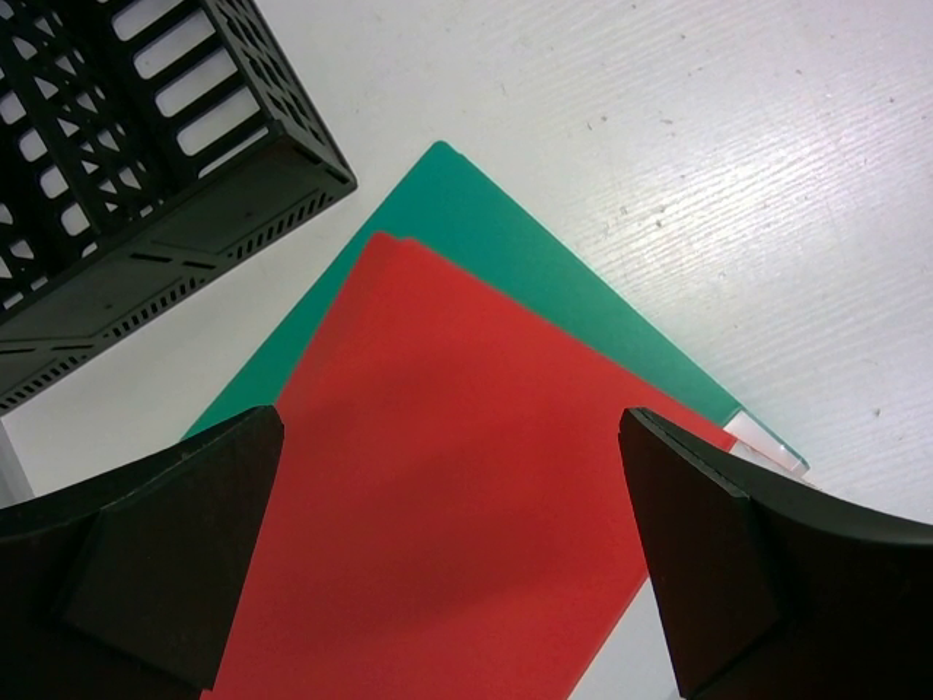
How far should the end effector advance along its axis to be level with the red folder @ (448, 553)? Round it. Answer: 2 centimeters
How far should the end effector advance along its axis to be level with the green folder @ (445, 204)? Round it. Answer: 16 centimeters
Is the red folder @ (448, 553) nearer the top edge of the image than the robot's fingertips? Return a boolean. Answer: false
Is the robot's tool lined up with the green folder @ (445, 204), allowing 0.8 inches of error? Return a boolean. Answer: false
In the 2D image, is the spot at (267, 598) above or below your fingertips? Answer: below
